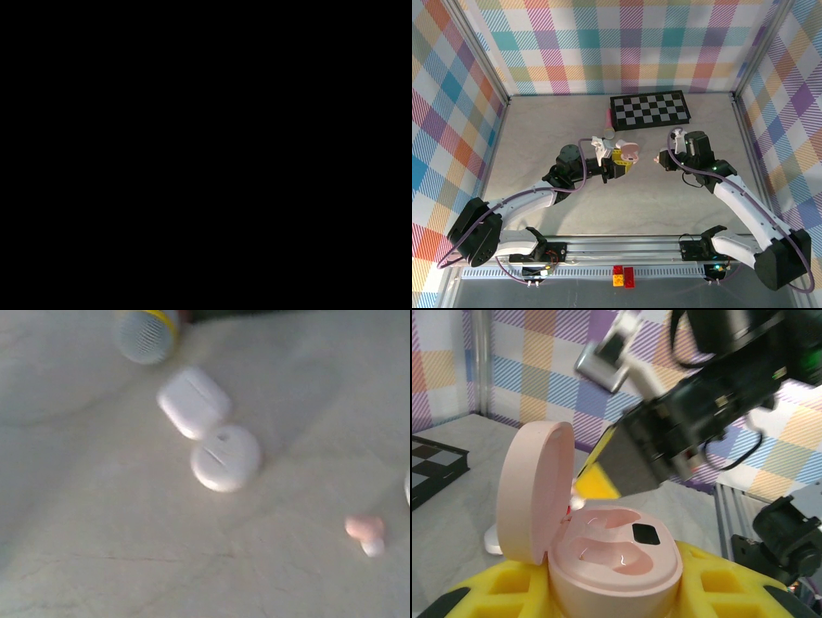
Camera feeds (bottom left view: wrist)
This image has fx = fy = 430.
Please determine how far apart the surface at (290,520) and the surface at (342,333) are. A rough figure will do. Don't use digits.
Fifteen centimetres.
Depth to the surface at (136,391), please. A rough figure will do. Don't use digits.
Thirty-nine centimetres.
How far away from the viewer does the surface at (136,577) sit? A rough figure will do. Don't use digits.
Thirty-one centimetres.
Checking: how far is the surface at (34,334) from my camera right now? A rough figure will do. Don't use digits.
Forty-eight centimetres.
